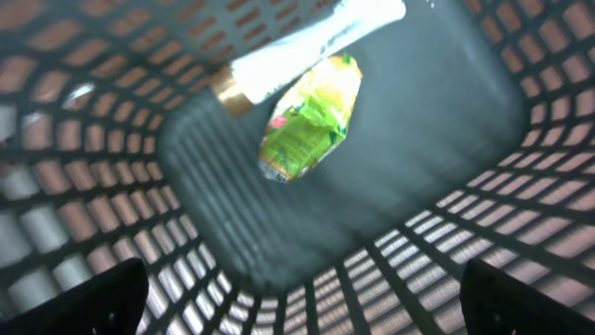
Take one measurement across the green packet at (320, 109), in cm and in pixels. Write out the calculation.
True span: about 12.8 cm
Edge pixels: (262, 171), (359, 69)
Apparent span = sqrt((359 - 262)^2 + (171 - 69)^2) = 141 px
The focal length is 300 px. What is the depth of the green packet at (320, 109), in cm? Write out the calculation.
Distance from the camera = focal length * true span / apparent span = 300 * 12.8 / 141 = 27.2 cm
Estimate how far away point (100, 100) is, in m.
0.23
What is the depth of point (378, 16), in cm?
31.6
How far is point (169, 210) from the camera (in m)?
0.30
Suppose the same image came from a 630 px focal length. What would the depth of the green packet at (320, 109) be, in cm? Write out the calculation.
Distance from the camera = focal length * true span / apparent span = 630 * 12.8 / 141 = 57.2 cm
